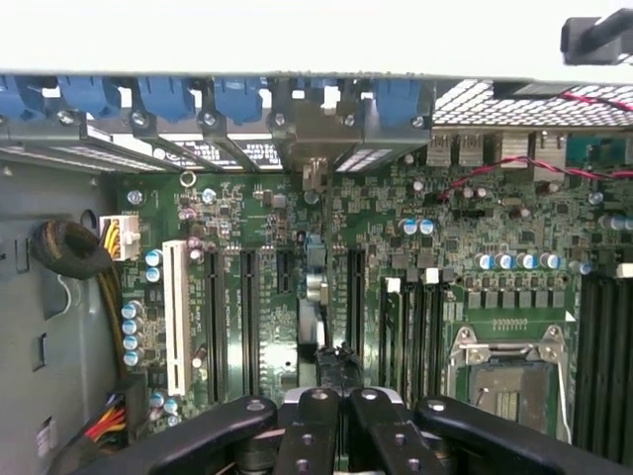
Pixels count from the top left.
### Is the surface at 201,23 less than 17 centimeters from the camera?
Yep.

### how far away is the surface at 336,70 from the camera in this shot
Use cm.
Approximately 7 centimeters.

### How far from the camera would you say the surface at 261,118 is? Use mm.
Approximately 108 millimeters.

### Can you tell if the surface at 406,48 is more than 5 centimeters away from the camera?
Yep.

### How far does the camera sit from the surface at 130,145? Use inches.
Approximately 5 inches.

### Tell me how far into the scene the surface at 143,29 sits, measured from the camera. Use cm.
Approximately 7 centimeters.

